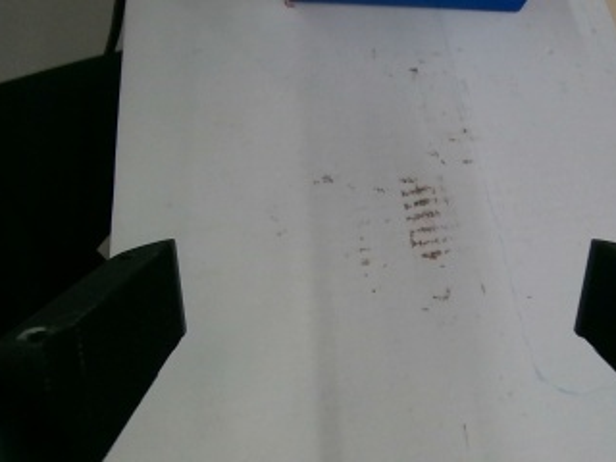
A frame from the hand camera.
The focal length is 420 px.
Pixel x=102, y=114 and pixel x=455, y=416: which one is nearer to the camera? Pixel x=455, y=416.
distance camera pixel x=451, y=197 34 centimetres.
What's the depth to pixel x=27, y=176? 47 centimetres.
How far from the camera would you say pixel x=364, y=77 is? 38 centimetres.
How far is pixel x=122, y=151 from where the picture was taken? 34 centimetres.
